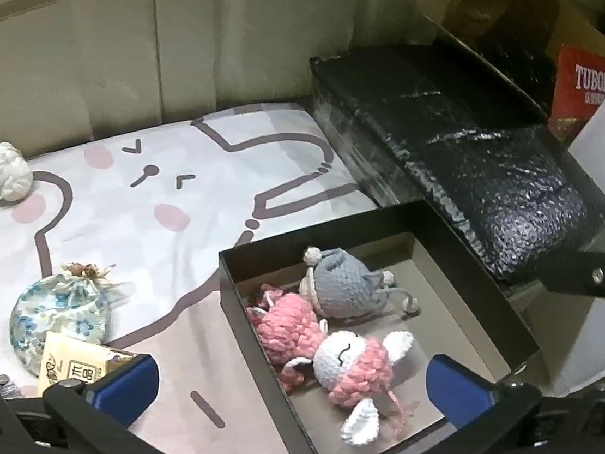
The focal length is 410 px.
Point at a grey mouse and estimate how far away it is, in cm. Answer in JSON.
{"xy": [343, 286], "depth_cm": 32.2}
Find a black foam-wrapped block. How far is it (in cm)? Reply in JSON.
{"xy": [457, 160], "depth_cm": 40.2}
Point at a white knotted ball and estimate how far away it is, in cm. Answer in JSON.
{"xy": [7, 179], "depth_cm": 35.9}
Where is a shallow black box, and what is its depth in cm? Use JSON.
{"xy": [234, 297], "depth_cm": 28.2}
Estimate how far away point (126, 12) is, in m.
0.347
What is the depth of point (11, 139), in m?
0.380
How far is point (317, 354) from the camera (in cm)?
29.5
